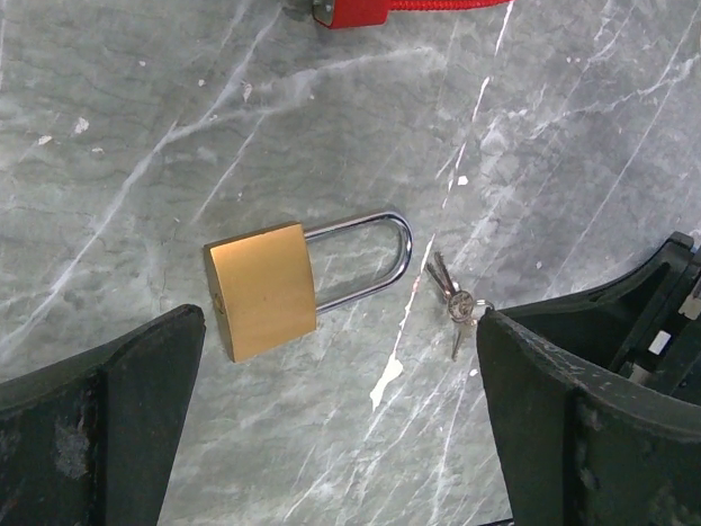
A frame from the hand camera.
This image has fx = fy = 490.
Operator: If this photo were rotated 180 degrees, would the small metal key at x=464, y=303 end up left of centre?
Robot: yes
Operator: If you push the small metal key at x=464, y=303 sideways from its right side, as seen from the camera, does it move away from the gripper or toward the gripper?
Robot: toward the gripper
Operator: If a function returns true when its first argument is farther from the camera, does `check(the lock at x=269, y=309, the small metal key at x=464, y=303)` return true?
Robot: no
